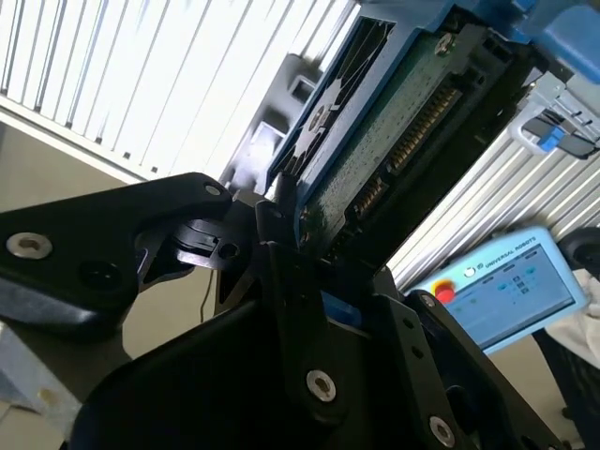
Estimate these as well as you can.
Depth-wise, which is further back, the surface at 46,146 or the surface at 490,94? the surface at 46,146
Which is closer to where the photo was taken from, the surface at 428,361 or the surface at 325,409? the surface at 325,409
what is distance of the surface at 138,29 to the camera 433 mm
The surface at 46,146 to the surface at 428,361, how far? 1651 mm
camera to the surface at 542,300 longer than camera to the surface at 210,22? Reply YES or NO. YES
Please give distance of the surface at 325,409 from the surface at 542,300. 677 mm
How much is the distance from the surface at 210,22 to the surface at 138,29? 87 mm
